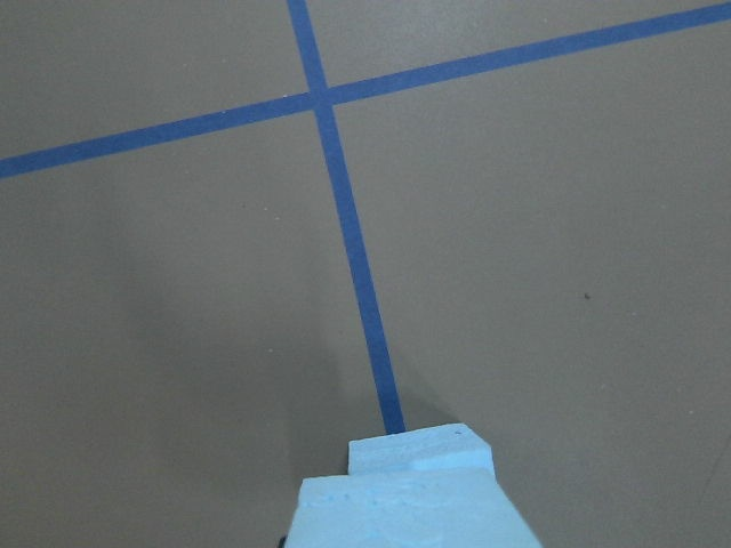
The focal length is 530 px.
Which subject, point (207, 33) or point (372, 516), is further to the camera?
point (207, 33)

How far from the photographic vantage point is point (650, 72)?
29.1cm

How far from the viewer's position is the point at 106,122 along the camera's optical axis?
279 mm

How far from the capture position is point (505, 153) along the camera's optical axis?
0.934 feet

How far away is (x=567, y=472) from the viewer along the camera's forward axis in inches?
10.62

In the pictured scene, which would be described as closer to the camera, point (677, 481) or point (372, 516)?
point (372, 516)

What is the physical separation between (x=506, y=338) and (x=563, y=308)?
3.4 cm

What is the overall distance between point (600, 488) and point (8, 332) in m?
0.311

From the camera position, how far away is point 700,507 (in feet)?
0.886

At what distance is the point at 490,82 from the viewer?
0.945 ft

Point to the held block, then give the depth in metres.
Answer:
(400, 517), 0.140 metres

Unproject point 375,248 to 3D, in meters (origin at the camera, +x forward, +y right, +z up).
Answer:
(0.278, 0.005, 0.015)

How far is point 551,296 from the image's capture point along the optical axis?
0.912 ft

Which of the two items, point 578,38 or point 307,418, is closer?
point 307,418

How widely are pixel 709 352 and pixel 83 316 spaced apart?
0.325 m

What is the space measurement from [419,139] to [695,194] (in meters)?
0.152

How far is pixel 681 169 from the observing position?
0.940 ft

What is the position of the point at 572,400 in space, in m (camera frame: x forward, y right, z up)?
(0.273, 0.107, -0.064)
